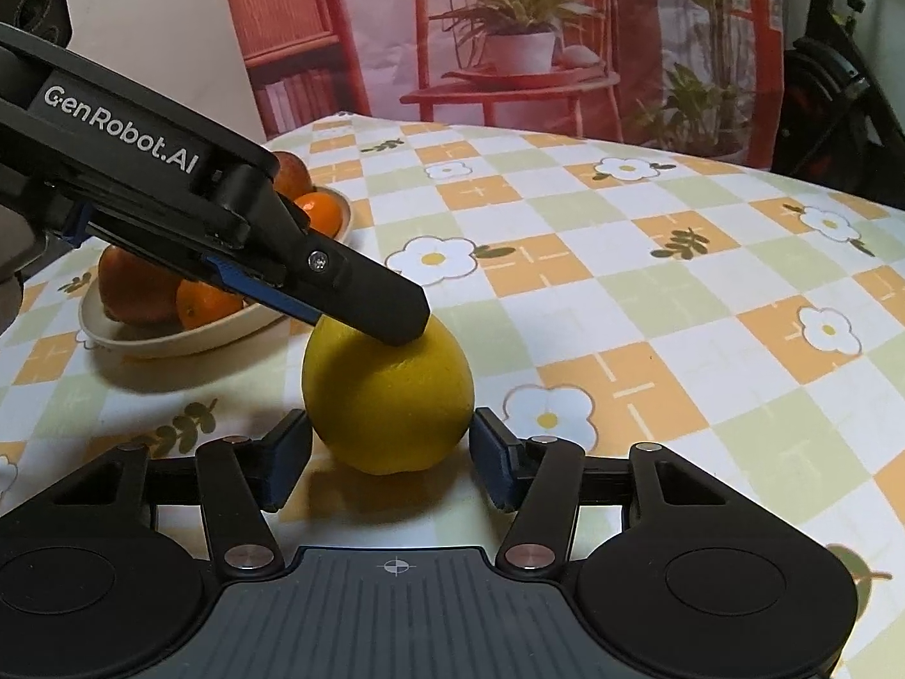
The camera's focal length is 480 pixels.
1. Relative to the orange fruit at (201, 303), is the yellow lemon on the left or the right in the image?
right
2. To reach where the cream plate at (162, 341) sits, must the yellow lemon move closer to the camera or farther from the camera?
farther
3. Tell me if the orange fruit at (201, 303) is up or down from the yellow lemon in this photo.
up
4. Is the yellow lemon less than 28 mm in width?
no
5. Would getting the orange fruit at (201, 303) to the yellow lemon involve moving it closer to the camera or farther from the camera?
closer
